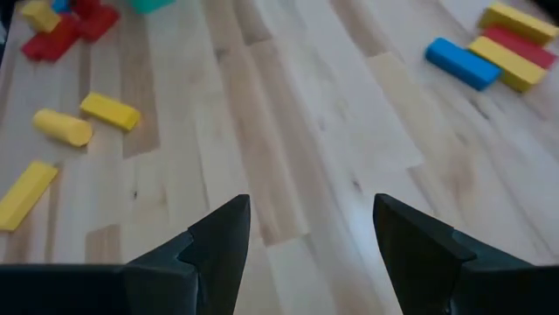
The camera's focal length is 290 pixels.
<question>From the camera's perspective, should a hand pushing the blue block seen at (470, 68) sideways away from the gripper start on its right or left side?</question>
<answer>left</answer>
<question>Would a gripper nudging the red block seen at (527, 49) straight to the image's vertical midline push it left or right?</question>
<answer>left</answer>
